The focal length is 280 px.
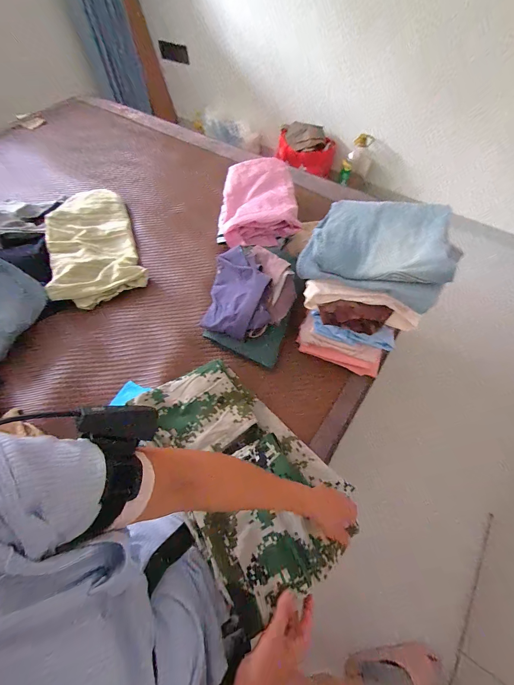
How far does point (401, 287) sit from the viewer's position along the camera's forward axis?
1.536 feet

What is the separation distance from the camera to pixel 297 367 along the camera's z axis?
64.3 centimetres

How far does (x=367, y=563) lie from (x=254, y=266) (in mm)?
1132

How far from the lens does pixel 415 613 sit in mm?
863

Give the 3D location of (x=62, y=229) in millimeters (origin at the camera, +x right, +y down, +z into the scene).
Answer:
(-561, -325, 814)

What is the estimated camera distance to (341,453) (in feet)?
4.50

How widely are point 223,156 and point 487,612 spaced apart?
1753 millimetres

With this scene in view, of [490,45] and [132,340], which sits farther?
[490,45]

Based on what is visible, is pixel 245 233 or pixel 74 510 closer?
pixel 74 510

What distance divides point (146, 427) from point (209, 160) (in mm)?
1202

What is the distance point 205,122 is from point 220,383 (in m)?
2.05

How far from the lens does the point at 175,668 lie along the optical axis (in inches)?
12.48

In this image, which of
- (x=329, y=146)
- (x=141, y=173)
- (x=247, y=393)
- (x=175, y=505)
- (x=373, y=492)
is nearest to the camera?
(x=175, y=505)

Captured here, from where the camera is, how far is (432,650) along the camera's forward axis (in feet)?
2.48

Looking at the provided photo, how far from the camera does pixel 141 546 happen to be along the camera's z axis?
0.39 meters

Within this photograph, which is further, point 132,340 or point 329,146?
point 329,146

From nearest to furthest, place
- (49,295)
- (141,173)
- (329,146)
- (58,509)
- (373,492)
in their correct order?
(58,509) → (49,295) → (141,173) → (373,492) → (329,146)

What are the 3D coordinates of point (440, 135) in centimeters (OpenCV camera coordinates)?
(103.4, -116.6, 158.4)

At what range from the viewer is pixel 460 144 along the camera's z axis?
158.5cm

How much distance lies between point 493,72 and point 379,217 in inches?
62.78

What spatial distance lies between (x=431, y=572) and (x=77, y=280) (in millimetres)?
1412

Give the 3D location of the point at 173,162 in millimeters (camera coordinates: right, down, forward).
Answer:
(-335, -726, 1133)

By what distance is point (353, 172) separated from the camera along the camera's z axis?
183.9 cm
